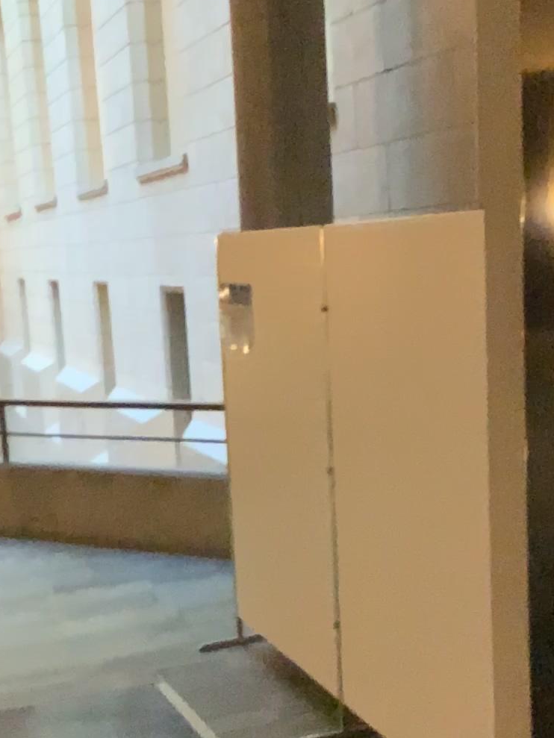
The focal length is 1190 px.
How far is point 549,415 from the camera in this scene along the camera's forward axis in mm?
2479

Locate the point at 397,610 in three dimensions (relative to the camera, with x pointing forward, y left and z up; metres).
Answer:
(3.98, -0.41, -0.81)

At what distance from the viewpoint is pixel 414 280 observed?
363cm

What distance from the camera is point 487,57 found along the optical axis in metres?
2.57

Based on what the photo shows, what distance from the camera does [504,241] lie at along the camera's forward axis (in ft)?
8.39

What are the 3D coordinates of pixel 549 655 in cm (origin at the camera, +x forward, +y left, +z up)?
(258, -60, -63)

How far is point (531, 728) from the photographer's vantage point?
8.73 feet

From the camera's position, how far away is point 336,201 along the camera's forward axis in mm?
4385

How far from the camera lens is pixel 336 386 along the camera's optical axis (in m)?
4.44

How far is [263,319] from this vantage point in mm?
4974

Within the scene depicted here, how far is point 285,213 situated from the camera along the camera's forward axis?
16.0 ft
